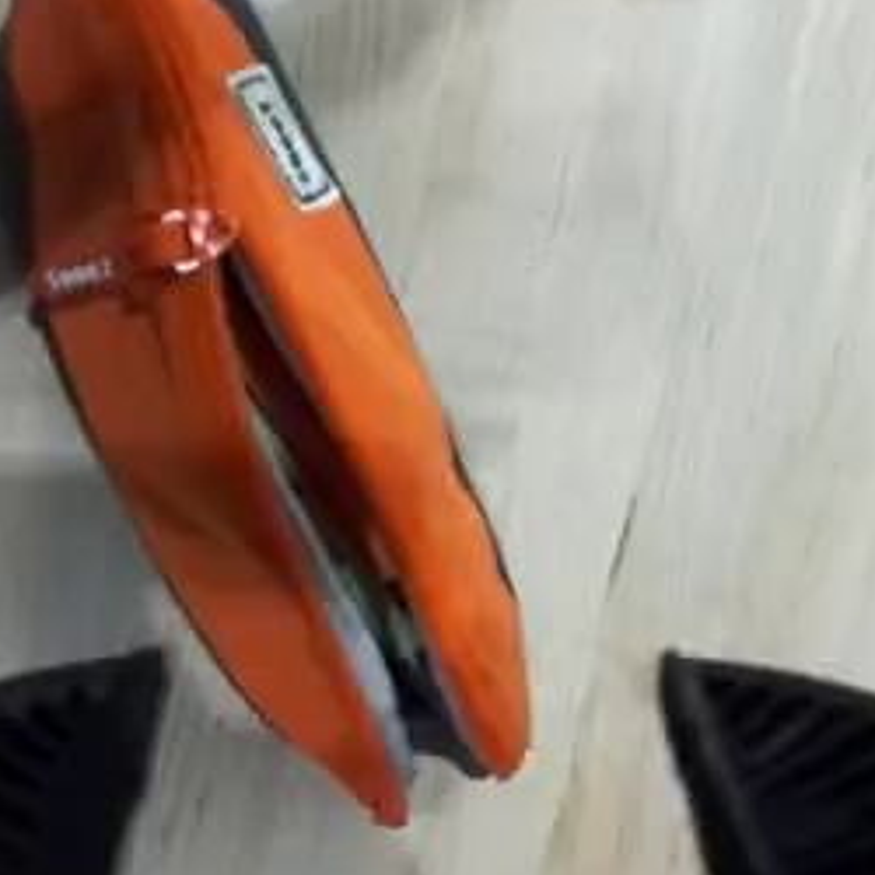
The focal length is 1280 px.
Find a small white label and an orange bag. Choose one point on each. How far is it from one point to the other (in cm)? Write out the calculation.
Small white label: pixel (271, 117), depth: about 31.8 cm
Orange bag: pixel (232, 348), depth: about 27.3 cm
Offset in the image plane: about 6.5 cm
Depth offset = 31.8 - 27.3 = 4.5 cm
Straight-line distance = sqrt(offset in the image plane^2 + depth offset^2) = sqrt(6.5^2 + 4.5^2) = 7.9 cm
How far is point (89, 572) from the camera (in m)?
0.365
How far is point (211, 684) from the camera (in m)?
0.380
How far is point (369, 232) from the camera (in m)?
0.372
